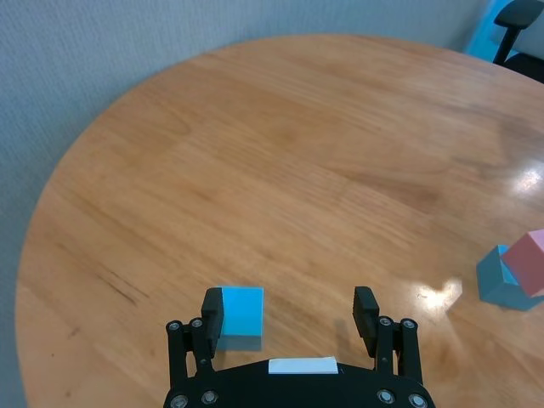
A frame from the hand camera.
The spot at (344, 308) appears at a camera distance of 22.9 centimetres.
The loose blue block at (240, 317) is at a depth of 19.4 centimetres.
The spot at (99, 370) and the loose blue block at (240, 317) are 9.4 centimetres apart.
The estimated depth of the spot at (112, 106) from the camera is 37.2 centimetres.
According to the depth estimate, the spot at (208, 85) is 40.0 centimetres from the camera.
